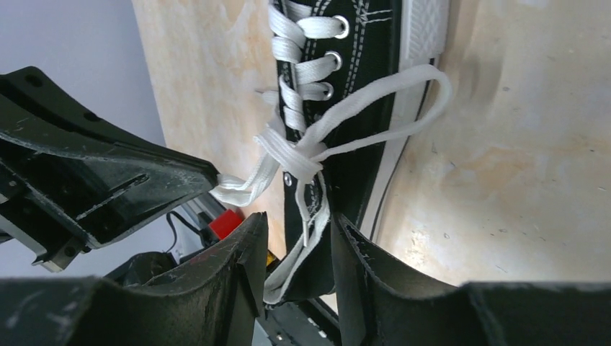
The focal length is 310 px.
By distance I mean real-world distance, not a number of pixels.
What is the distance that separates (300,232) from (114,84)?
1.667 ft

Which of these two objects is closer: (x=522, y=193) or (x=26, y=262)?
(x=522, y=193)

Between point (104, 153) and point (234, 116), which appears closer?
point (104, 153)

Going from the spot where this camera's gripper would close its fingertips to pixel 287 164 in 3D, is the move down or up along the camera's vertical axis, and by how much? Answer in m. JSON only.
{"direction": "up", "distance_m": 0.025}

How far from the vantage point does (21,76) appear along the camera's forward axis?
0.546ft

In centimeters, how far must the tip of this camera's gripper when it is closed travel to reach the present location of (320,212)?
2.5

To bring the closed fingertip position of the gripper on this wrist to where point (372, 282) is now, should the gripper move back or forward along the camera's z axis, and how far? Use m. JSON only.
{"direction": "back", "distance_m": 0.079}

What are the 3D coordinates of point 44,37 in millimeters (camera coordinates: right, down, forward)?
(-392, -206, 461)

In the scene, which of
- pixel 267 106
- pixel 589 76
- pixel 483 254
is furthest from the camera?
pixel 267 106

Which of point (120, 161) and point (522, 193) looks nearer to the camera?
point (522, 193)

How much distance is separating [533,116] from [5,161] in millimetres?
237

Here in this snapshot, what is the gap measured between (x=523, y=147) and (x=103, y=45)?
60.2 centimetres

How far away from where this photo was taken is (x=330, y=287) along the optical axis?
0.207 m

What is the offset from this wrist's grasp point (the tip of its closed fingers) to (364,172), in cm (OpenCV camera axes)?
(3.3, -2.2, 0.6)

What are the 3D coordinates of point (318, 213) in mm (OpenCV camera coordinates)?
(7, 21, 172)

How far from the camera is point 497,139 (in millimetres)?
126

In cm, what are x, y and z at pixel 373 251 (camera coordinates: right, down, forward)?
(2.1, 2.3, 9.4)

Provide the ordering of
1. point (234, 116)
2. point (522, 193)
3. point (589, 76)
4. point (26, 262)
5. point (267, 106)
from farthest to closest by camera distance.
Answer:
1. point (26, 262)
2. point (234, 116)
3. point (267, 106)
4. point (522, 193)
5. point (589, 76)

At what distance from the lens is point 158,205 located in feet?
0.600

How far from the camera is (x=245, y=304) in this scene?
3.67 inches

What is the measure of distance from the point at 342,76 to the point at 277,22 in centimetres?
3.8

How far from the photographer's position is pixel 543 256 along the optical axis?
0.126 metres

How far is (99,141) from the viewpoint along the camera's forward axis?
0.547 feet

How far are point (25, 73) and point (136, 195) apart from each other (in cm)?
8.8

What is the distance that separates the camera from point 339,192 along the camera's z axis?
171 millimetres

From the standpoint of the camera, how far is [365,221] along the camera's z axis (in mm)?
176

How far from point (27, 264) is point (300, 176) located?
0.675 meters
